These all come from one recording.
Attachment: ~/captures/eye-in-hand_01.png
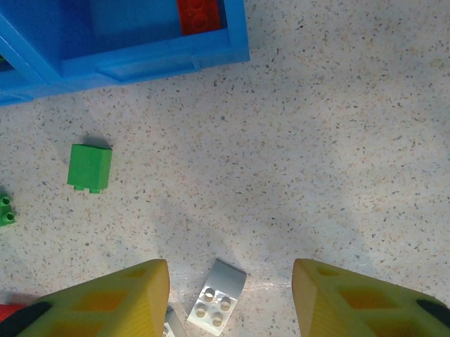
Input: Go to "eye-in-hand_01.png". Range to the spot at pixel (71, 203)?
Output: 27.0 cm
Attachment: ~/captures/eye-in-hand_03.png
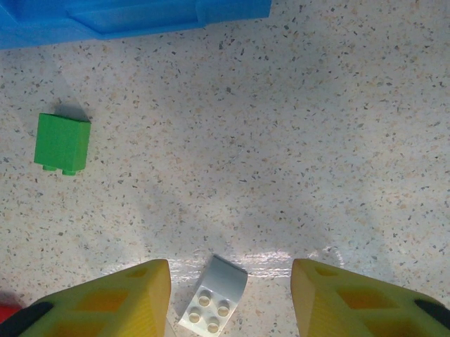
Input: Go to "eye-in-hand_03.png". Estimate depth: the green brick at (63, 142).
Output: 20.1 cm
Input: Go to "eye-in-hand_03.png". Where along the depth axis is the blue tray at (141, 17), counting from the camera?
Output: 15.8 cm
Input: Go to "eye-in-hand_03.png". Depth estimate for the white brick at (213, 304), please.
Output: 20.5 cm
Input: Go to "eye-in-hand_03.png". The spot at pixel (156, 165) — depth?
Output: 21.4 cm
